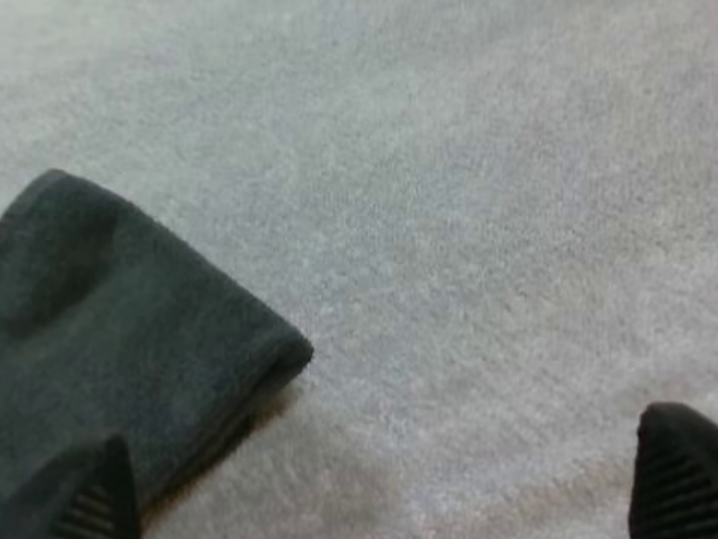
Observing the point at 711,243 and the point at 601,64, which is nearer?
the point at 711,243

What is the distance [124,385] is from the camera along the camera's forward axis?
0.338 m

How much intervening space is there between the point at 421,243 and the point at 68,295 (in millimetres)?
156

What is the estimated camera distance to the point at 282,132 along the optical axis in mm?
480

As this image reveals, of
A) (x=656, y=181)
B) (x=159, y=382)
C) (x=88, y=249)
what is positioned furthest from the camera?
(x=656, y=181)

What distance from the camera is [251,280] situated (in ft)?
1.369

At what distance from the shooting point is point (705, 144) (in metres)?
0.442

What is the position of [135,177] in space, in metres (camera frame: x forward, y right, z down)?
(0.469, -0.115, -0.047)

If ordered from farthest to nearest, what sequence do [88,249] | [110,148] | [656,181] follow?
[110,148] > [656,181] > [88,249]

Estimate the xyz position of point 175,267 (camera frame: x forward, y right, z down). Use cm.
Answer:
(36.8, -7.4, -0.1)

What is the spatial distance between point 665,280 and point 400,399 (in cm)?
12.5

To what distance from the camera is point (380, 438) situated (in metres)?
0.359

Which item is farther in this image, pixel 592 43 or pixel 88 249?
pixel 592 43

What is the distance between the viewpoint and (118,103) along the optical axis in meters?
0.508

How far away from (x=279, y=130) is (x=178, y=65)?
0.088 m

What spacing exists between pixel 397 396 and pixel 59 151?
239 mm

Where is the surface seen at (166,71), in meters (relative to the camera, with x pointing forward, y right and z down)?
(0.522, -0.110, -0.113)

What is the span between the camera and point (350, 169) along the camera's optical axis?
0.456 meters

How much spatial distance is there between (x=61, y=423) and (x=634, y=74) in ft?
1.078

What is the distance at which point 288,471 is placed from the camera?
35.4 centimetres

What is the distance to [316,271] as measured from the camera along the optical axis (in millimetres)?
417

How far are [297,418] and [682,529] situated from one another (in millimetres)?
285

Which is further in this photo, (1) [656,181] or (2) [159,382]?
(1) [656,181]
